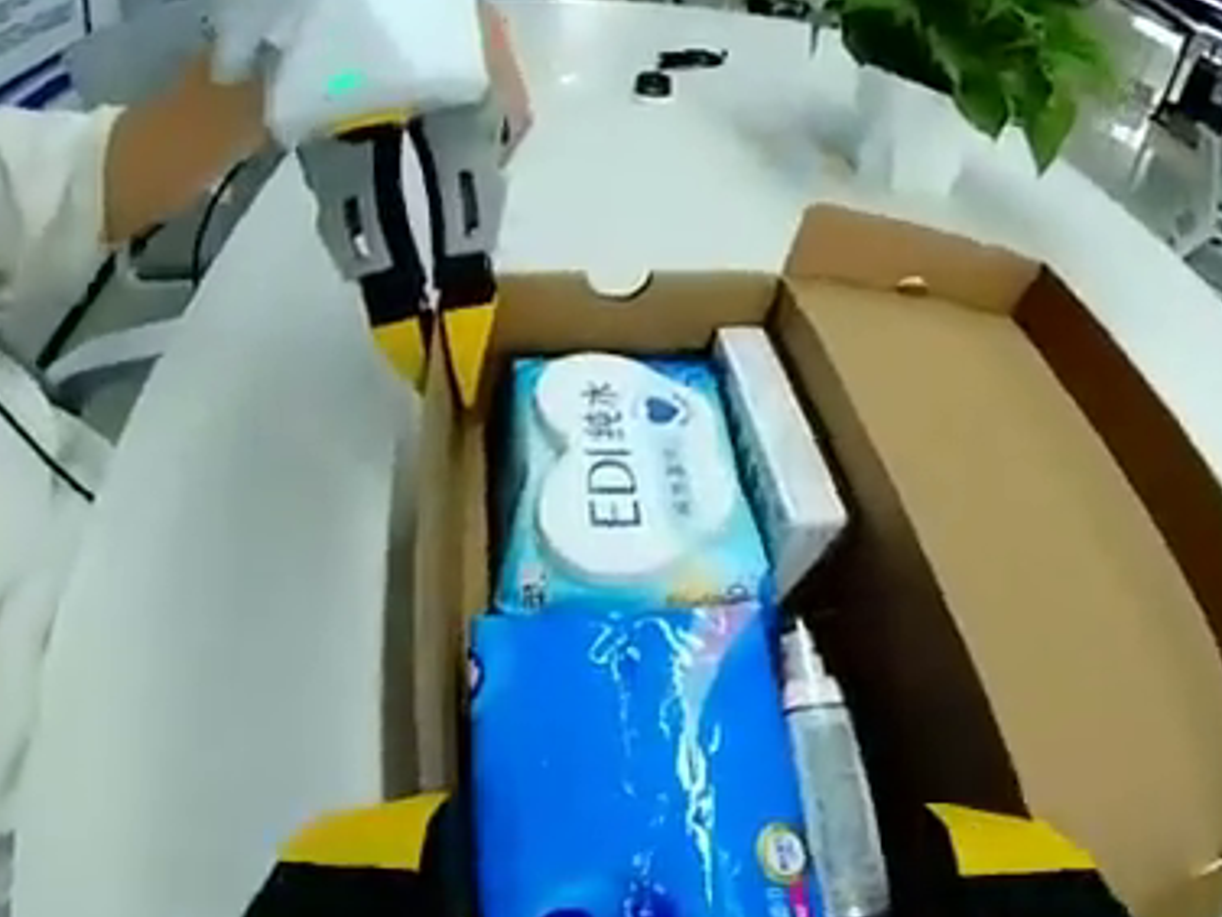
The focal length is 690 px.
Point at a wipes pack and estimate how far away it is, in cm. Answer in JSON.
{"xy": [625, 492], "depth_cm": 24.3}
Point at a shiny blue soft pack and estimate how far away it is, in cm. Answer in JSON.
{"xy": [648, 889], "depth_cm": 16.2}
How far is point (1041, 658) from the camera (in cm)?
19.0
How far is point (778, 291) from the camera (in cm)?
30.4
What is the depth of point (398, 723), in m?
0.24
